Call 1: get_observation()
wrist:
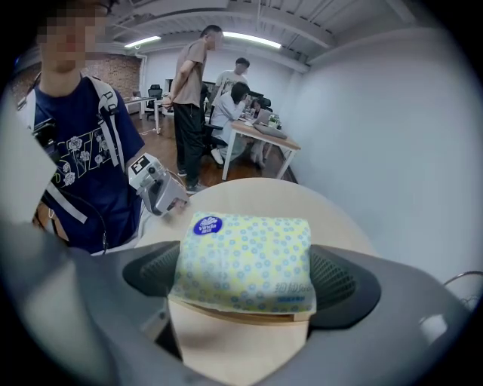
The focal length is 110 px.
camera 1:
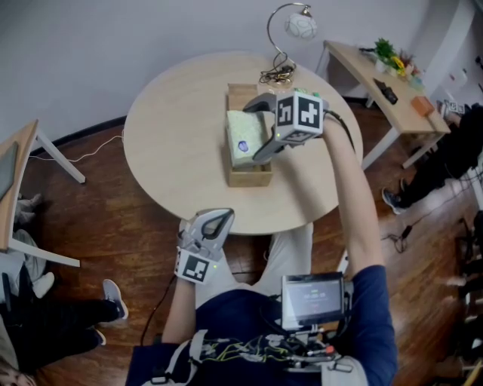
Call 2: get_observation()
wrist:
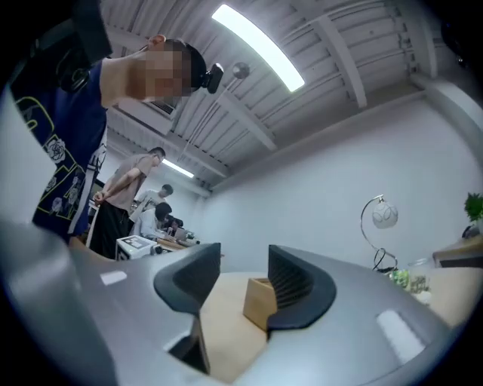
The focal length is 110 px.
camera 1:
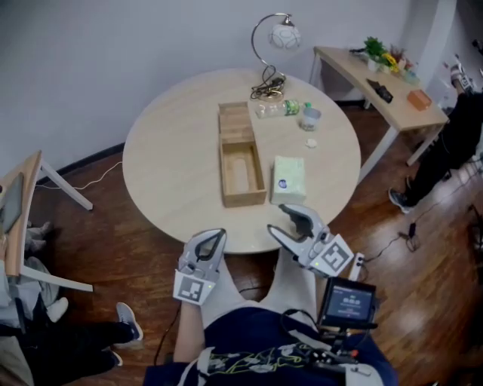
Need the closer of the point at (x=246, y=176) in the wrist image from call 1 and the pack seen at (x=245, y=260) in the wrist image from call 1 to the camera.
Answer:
Closer: the pack seen at (x=245, y=260) in the wrist image from call 1
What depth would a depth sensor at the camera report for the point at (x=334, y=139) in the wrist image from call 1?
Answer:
It's 1.126 metres away.
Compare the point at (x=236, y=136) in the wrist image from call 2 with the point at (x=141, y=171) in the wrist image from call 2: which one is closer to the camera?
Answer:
Looks like the point at (x=141, y=171) in the wrist image from call 2.
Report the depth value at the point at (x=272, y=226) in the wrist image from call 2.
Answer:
Looks like 1.501 metres.
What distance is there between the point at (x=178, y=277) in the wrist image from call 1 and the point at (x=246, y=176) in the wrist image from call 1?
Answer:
Roughly 1.626 metres in a straight line.
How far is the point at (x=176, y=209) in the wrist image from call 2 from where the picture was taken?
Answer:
Roughly 3.253 metres.
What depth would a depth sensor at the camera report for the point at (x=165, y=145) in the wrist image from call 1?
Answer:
It's about 1.754 metres away.
